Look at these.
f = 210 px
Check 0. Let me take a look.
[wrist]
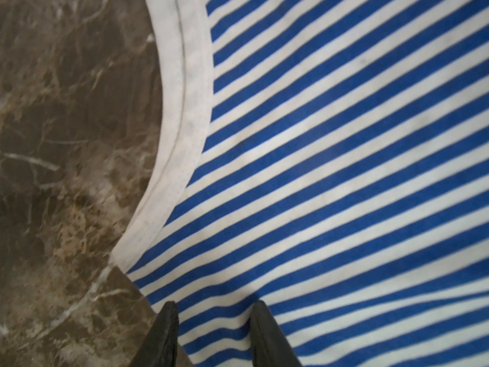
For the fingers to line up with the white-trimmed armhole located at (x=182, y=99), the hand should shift 1.4 cm left.
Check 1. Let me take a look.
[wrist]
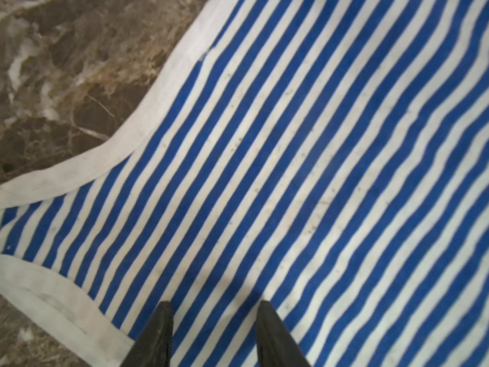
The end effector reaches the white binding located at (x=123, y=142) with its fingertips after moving 4.5 cm left, 6.0 cm up and 4.3 cm forward.
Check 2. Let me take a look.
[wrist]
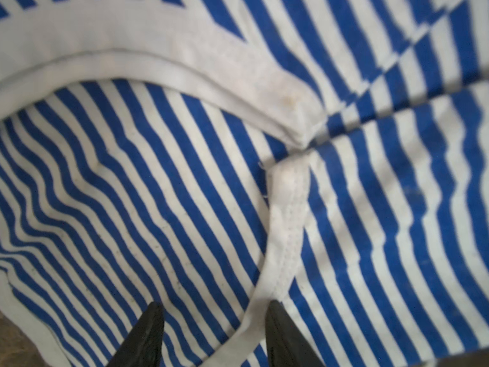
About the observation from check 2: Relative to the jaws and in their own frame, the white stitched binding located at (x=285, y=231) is 2.7 cm right, 3.9 cm up and 0.3 cm forward.
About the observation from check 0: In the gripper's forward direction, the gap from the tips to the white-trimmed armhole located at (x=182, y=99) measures 4.2 cm.
